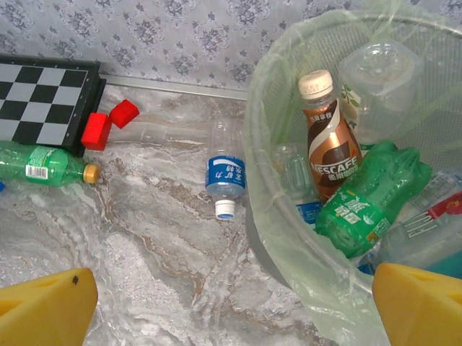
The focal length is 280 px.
[request] After rotating the image 180 degrees, would the brown bottle at x=330, y=143 be shown lower than the green bottle at x=368, y=197? Answer in JSON.
[reply] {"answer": "yes"}
[request] Dragging the brown bottle at x=330, y=143 to the right in the image: toward the centre or away from the centre? Answer in JSON.
[reply] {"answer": "away from the centre"}
[request] Is less or more of the brown bottle at x=330, y=143 found on the photo's right half than on its left half? Answer in JSON.
[reply] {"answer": "more"}
